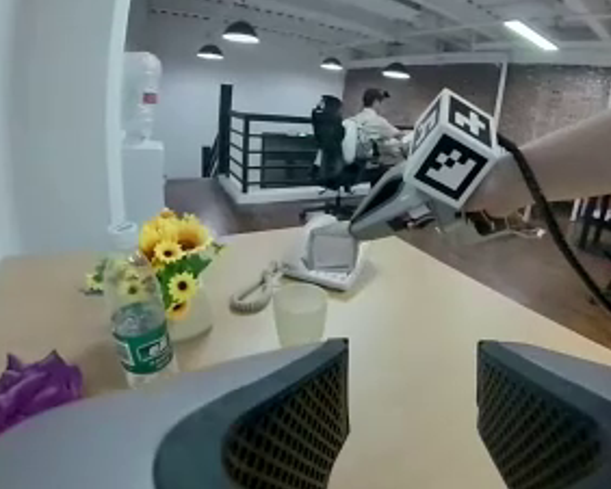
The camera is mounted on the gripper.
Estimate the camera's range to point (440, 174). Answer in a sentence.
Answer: The camera is separated from point (440, 174) by 0.268m.
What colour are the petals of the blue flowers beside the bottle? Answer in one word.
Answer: Yellow
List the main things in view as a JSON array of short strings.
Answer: ["table", "bottle", "yellow flowers", "cup", "telephone", "purple crumpled item", "gripper", "cube with black and white markers", "hanging lamps", "railing", "seated person", "water dispenser"]
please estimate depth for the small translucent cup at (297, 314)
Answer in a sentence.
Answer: By my estimate, the small translucent cup at (297, 314) is 0.467m from the camera.
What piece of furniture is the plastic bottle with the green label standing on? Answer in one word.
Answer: Table
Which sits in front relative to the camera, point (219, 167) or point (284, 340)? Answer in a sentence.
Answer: Between point (219, 167) and point (284, 340), the lens is nearest to point (284, 340).
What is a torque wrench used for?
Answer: Tightening bolts to a set torque
